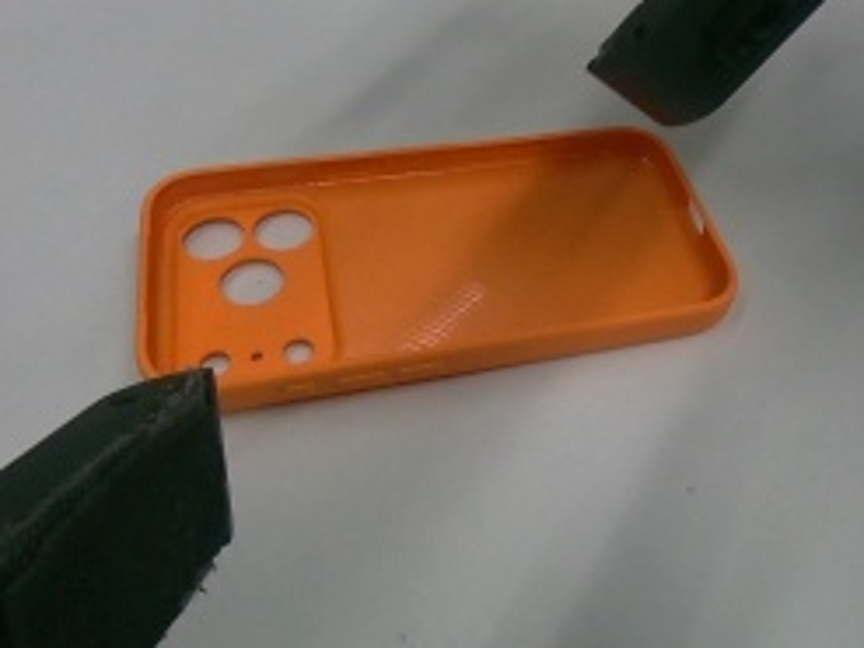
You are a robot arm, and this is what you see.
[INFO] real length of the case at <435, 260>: 16.0cm.
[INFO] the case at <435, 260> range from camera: 21.6cm.
